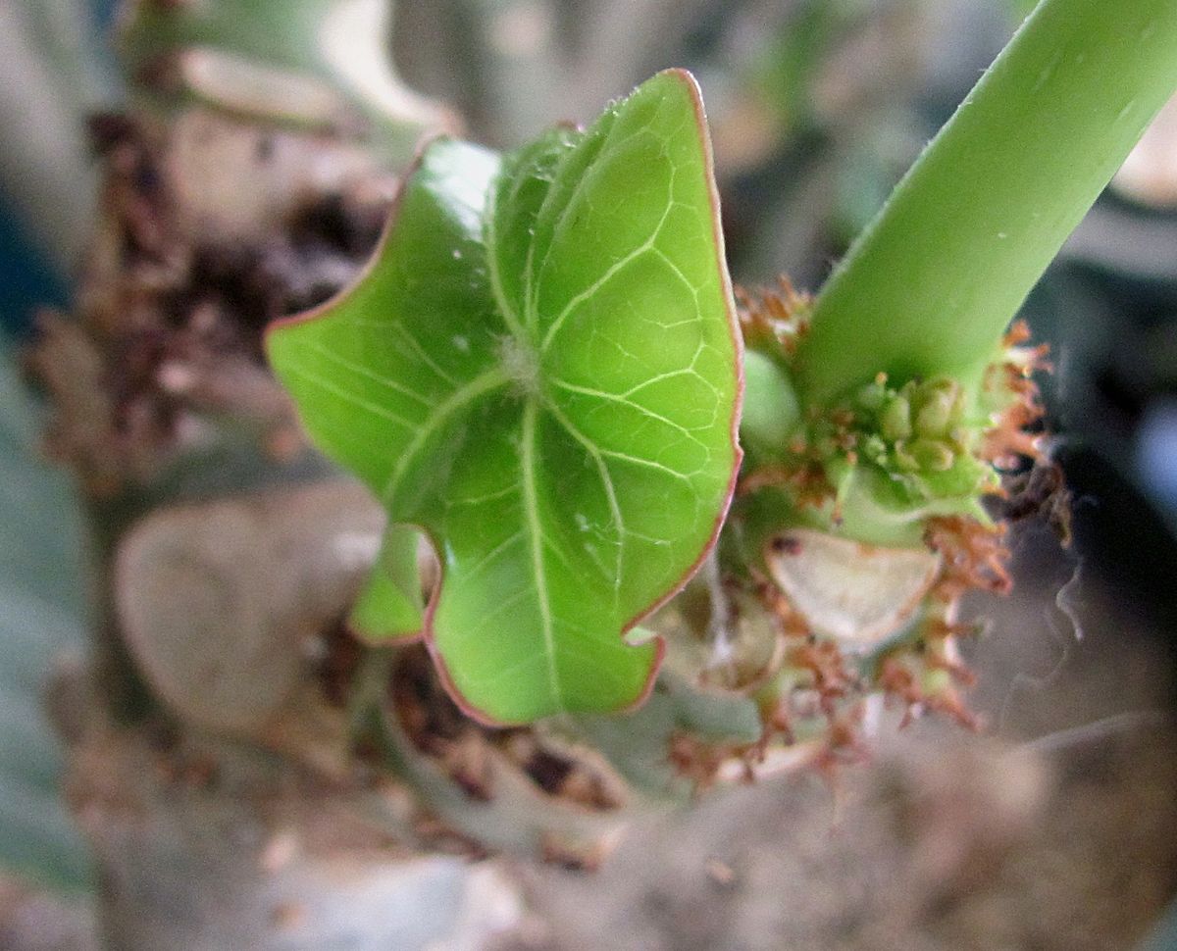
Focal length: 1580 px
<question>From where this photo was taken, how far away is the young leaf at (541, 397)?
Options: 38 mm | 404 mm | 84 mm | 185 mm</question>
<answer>84 mm</answer>
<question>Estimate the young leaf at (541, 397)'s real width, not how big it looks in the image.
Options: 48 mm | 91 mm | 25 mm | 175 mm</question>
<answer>25 mm</answer>
